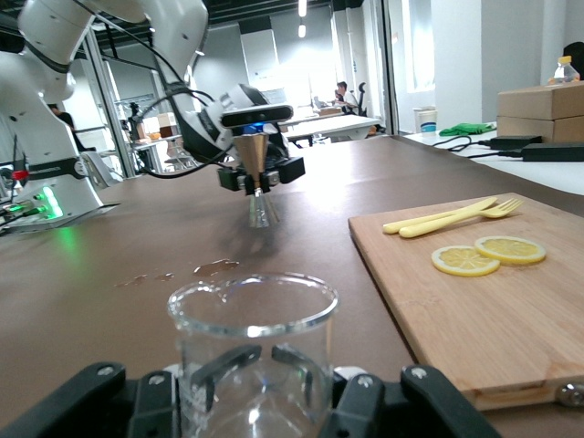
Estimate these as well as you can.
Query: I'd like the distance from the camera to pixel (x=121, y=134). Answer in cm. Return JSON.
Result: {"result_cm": 152.5}
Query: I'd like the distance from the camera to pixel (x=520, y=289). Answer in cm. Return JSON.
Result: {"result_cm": 27.4}
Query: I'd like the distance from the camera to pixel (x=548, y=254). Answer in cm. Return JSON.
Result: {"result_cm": 31.9}
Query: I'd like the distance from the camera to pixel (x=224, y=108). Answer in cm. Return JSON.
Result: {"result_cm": 56.6}
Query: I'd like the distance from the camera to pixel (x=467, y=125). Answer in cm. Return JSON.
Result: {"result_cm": 127.7}
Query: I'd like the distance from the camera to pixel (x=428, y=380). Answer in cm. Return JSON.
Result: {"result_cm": 10.3}
